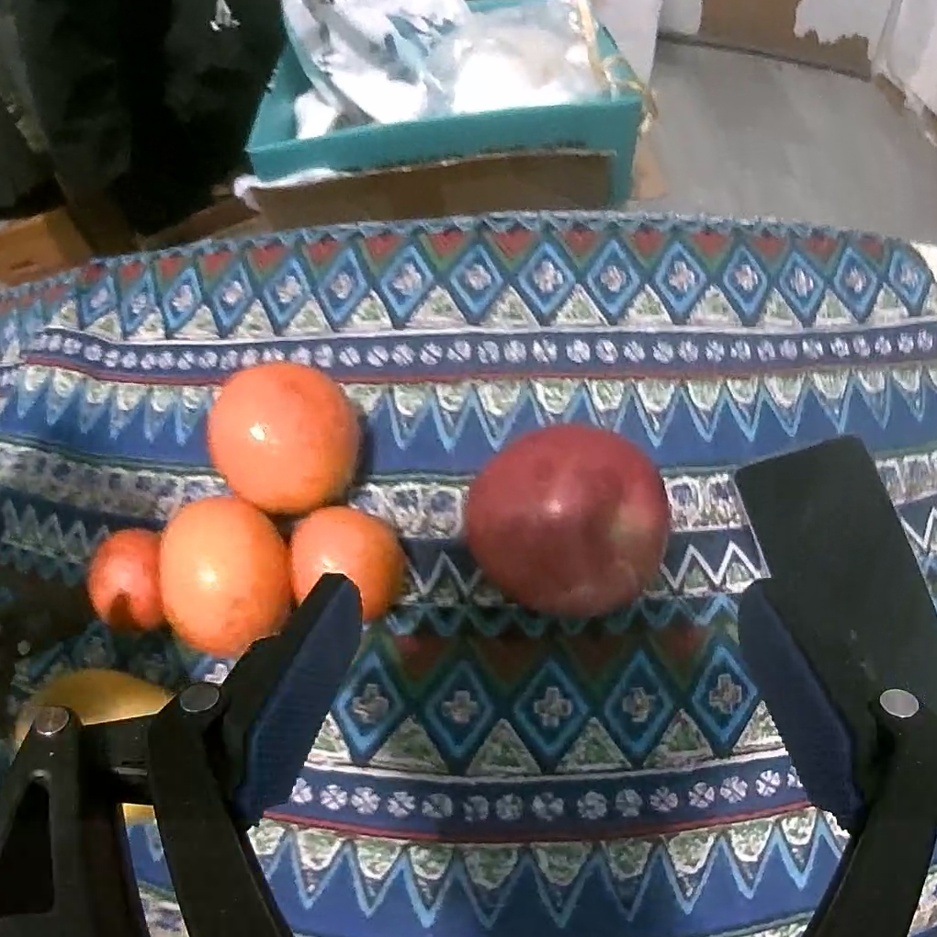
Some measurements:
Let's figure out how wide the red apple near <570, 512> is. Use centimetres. Approximately 7.0 centimetres.
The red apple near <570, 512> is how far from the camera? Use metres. 0.178 metres, roughly.
